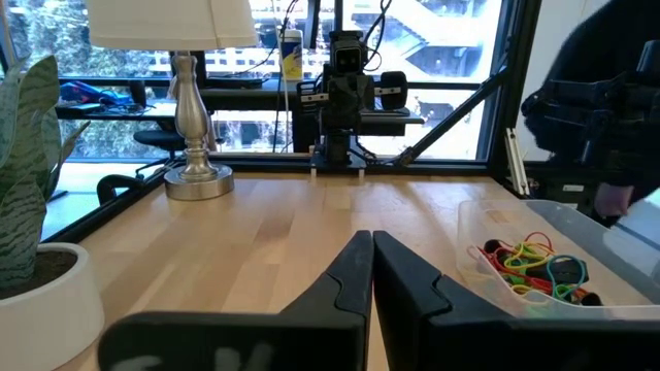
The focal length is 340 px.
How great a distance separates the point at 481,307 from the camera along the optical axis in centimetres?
6.1

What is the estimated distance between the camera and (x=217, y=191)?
24.46 inches

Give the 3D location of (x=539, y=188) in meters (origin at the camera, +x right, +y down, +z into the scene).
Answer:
(0.469, -0.003, 0.752)

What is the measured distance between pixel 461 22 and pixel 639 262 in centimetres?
334.9

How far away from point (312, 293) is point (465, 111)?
0.751 meters

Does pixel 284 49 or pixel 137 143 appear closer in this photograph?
pixel 284 49

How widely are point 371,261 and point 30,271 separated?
1.060 feet

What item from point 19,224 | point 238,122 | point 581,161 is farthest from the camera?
point 238,122

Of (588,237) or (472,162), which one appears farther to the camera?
(472,162)

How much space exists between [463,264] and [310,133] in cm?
74.3

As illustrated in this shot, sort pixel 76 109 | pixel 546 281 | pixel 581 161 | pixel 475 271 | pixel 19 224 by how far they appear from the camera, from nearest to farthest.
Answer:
pixel 19 224, pixel 546 281, pixel 475 271, pixel 581 161, pixel 76 109

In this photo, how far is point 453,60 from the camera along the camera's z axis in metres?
3.319

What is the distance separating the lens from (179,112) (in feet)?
1.915

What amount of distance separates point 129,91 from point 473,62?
3.062 m

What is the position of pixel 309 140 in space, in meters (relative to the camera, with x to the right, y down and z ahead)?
(-0.074, -0.155, 1.068)

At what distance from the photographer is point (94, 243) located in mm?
457

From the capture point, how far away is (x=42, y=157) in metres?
0.254

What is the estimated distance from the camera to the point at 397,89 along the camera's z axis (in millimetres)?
579

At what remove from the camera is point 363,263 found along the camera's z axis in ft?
0.266

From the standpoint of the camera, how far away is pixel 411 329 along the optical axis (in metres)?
0.068

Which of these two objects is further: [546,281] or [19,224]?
[546,281]

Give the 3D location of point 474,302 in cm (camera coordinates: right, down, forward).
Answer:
(2.7, 2.1, 6.2)

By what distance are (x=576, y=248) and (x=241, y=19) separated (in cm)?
59.8
